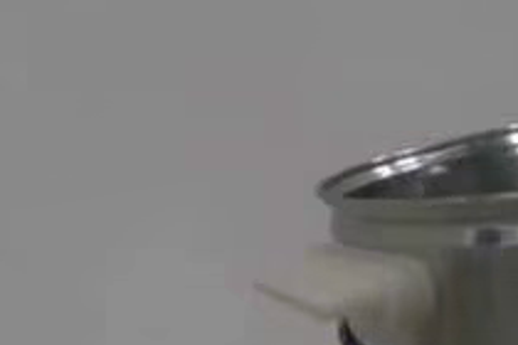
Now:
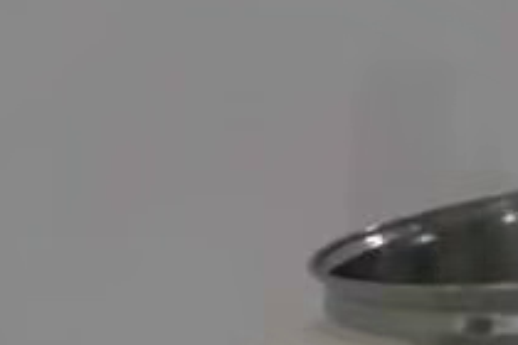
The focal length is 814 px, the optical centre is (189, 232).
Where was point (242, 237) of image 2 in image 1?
[248, 178]
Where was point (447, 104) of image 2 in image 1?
[456, 44]
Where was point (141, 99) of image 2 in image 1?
[146, 38]
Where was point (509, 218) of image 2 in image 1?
[517, 149]
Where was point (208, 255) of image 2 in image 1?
[214, 195]
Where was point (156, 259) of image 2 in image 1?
[162, 200]
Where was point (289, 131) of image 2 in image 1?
[296, 71]
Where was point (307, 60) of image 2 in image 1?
out of view
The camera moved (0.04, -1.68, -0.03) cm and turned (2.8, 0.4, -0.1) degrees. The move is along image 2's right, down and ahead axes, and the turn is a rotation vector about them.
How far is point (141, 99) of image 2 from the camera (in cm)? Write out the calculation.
In image 1: (146, 38)
Lens distortion: small
Without the rotation = (146, 38) rotated by (-2.8, -0.4, 0.1) degrees = (141, 79)
Shift in y = 79 - 99 = -20 px
Pixels from centre = 79 - 232 = -153 px
Depth = (focal length * move down - pixels from centre * move ahead) / shift = (814 * (-1.68) - (-153) * (-0.03)) / (-20) = (-1367.52 - 4.59) / (-20) = -1372.11 / (-20) = 68.6 cm
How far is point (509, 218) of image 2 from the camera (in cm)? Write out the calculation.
In image 1: (517, 149)
Lens distortion: small
Without the rotation = (517, 149) rotated by (-2.8, -0.4, 0.1) degrees = (509, 190)
Shift in y = 190 - 218 = -28 px
Pixels from centre = 190 - 232 = -42 px
Depth = (focal length * move down - pixels from centre * move ahead) / shift = (814 * (-1.68) - (-42) * (-0.03)) / (-28) = (-1367.52 - 1.26) / (-28) = -1368.78 / (-28) = 48.9 cm
